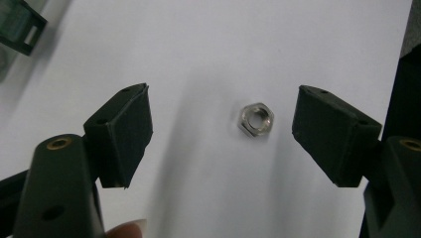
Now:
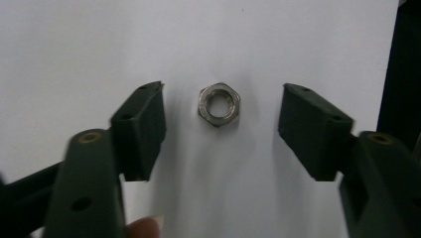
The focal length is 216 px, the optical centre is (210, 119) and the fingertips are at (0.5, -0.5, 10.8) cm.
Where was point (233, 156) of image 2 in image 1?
[263, 160]
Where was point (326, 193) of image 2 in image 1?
[349, 200]
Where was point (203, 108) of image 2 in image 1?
[245, 120]
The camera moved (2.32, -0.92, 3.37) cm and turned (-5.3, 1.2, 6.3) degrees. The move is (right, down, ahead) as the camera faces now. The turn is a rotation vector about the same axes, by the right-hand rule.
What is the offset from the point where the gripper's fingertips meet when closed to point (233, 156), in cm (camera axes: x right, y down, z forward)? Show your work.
Match in image 1: (263, 160)
Lens distortion: small
Without the rotation = (263, 160) rotated by (5.3, -1.2, -6.3) degrees = (261, 134)
Shift in x = 261 - 233 = 28 px
Pixels from centre = 261 - 210 = 51 px
Depth = (focal length * move right - pixels from centre * move ahead) / shift = (216 * 2.32 - 51 * 3.37) / 28 = (501.12 - 171.87) / 28 = 329.25 / 28 = 11.8 cm
Right of the camera = (x - centre x) * depth / focal length = (233 - 210) * 11.8 / 216 = 1.3 cm
Down from the camera = (y - centre y) * depth / focal length = (156 - 119) * 11.8 / 216 = 2.0 cm
Offset = (right, down, depth) - fingertips = (1.3, 2.0, 11.8) - (0.5, -0.5, 10.8) = (0.8, 2.5, 1.0) cm
Is that point where the fingertips would close? no
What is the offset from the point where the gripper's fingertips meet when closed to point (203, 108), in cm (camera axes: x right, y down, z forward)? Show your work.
Match in image 1: (245, 120)
Lens distortion: small
Without the rotation = (245, 120) rotated by (5.3, -1.2, -6.3) degrees = (239, 96)
Shift in x = 239 - 203 = 36 px
Pixels from centre = 239 - 210 = 29 px
Depth = (focal length * move right - pixels from centre * move ahead) / shift = (216 * 2.32 - 29 * 3.37) / 36 = (501.12 - 97.73) / 36 = 403.39 / 36 = 11.2 cm
Right of the camera = (x - centre x) * depth / focal length = (203 - 210) * 11.2 / 216 = -0.4 cm
Down from the camera = (y - centre y) * depth / focal length = (108 - 119) * 11.2 / 216 = -0.6 cm
Offset = (right, down, depth) - fingertips = (-0.4, -0.6, 11.2) - (0.5, -0.5, 10.8) = (-0.9, -0.1, 0.4) cm
Is that point where the fingertips would close? yes
